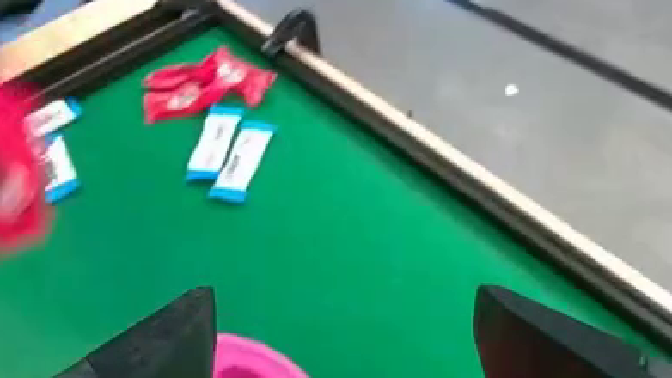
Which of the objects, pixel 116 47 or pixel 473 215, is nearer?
pixel 473 215

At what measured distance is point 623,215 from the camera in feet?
4.95

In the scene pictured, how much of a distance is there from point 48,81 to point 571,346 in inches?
26.47

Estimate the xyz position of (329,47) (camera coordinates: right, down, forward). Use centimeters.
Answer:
(-2.8, -52.0, 207.9)

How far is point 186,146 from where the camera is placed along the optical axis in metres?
0.55

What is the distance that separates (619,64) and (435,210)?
5.631 ft

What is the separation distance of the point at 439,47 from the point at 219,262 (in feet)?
5.71

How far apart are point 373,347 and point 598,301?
0.17 metres

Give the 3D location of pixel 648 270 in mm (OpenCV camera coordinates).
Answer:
(765, 202, 1396)

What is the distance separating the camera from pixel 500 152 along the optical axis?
66.19 inches

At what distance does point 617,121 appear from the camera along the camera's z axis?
1.74 meters

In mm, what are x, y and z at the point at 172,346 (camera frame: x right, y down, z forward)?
(-23, 22, 77)

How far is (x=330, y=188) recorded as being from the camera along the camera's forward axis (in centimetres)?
50.5

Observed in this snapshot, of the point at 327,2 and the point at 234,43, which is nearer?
the point at 234,43

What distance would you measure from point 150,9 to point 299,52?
0.736 ft

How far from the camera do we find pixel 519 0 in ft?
7.18

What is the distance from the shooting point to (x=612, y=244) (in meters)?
1.45

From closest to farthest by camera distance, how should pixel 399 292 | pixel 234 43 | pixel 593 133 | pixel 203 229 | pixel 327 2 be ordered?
pixel 399 292 → pixel 203 229 → pixel 234 43 → pixel 593 133 → pixel 327 2

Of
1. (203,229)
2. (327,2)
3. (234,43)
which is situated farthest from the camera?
(327,2)

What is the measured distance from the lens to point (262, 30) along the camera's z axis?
0.64 meters

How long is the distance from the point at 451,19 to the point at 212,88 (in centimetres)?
173.4

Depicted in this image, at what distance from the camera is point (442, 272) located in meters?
0.44

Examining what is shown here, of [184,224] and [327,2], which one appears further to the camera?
[327,2]
